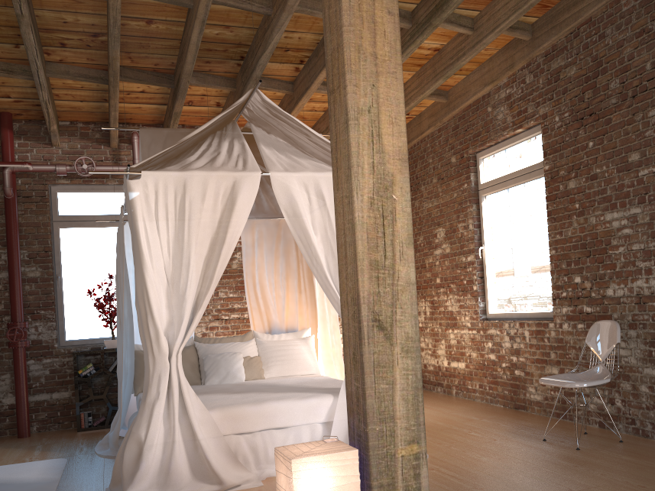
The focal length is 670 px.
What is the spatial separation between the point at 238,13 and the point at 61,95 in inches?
95.4

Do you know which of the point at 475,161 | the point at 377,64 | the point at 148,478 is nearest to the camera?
the point at 377,64

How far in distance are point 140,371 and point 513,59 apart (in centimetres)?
447

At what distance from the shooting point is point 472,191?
7.22 meters

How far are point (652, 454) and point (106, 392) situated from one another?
542 cm

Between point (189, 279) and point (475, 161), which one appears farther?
point (475, 161)

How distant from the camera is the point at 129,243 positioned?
6569mm

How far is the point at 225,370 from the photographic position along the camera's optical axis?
621cm

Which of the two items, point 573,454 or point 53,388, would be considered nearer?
point 573,454

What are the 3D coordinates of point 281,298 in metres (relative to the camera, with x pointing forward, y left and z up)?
(6.94, 0.47, -0.55)

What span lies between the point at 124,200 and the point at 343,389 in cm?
231

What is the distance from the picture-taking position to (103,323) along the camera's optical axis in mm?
7711

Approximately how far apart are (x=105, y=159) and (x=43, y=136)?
653 mm

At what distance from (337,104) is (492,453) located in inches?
113

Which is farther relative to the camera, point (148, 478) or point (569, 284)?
point (569, 284)

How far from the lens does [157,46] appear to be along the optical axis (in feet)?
19.9

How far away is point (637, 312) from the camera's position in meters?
4.89

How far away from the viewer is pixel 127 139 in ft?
26.0

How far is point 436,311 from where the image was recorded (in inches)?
317

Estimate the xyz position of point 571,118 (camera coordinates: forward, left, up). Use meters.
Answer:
(5.61, -2.04, 1.06)

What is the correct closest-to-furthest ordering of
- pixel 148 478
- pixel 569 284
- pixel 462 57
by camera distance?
pixel 148 478 < pixel 569 284 < pixel 462 57

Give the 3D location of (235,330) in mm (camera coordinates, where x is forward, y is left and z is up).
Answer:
(8051, 1092, -1012)

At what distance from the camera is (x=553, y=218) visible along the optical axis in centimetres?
585
